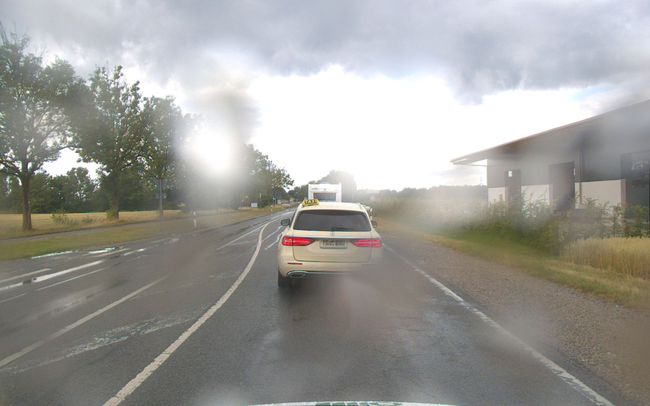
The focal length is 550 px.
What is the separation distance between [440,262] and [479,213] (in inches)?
571

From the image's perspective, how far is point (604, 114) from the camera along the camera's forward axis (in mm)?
36733

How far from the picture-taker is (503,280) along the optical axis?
11.5 meters

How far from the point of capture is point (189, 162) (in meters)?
61.4

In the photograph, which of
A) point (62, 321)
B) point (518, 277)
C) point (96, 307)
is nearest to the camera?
point (62, 321)

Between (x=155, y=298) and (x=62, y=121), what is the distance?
2981cm

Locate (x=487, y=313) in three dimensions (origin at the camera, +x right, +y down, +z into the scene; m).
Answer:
(2.18, 1.50, 7.56)

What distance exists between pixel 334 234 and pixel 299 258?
0.66m

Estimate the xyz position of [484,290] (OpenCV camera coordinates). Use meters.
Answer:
(2.72, 1.53, 9.63)

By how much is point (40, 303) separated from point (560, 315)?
7790mm

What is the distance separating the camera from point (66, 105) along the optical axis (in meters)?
31.0

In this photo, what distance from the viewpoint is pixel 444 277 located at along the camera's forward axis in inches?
451

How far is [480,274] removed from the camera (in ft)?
39.6

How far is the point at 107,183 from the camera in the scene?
45968 millimetres

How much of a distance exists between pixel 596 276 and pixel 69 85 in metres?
32.3

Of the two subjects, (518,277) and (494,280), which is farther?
(518,277)

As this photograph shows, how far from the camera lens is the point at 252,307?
7.72 metres

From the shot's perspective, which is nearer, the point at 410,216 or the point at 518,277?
the point at 518,277

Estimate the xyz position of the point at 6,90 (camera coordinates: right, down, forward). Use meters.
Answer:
(-18.93, -6.08, 31.98)

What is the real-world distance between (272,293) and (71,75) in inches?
1092

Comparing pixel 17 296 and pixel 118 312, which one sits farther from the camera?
pixel 17 296

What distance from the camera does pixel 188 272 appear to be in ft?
37.8

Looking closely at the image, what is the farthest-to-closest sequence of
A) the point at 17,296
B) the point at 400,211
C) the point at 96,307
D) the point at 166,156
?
1. the point at 166,156
2. the point at 400,211
3. the point at 17,296
4. the point at 96,307
